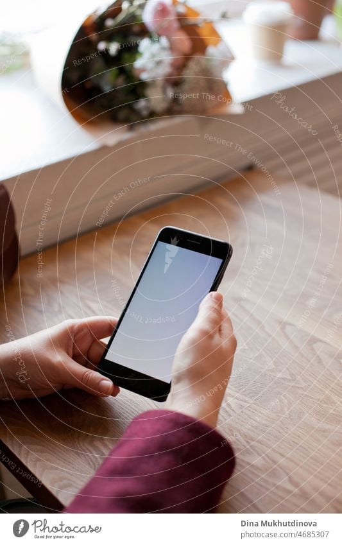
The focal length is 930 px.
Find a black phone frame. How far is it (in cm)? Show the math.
Pixel: (139, 377)
Edges: (125, 388), (199, 235)
Span in the image = √((199 - 125)² + (388 - 235)²) = 170 px
Real span ≈ 14.7 cm
Distance = focal length · real span / span in the image = 930 · 14.7 / 170 = 80.4 cm
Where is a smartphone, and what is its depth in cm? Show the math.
Pixel: (163, 310)
Edges: (124, 387), (199, 234)
Span in the image = √((199 - 124)² + (387 - 234)²) = 170 px
Real span ≈ 14.9 cm
Distance = focal length · real span / span in the image = 930 · 14.9 / 170 = 81.5 cm
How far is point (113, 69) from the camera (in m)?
1.066
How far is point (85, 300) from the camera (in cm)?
93.0
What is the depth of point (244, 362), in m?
0.832
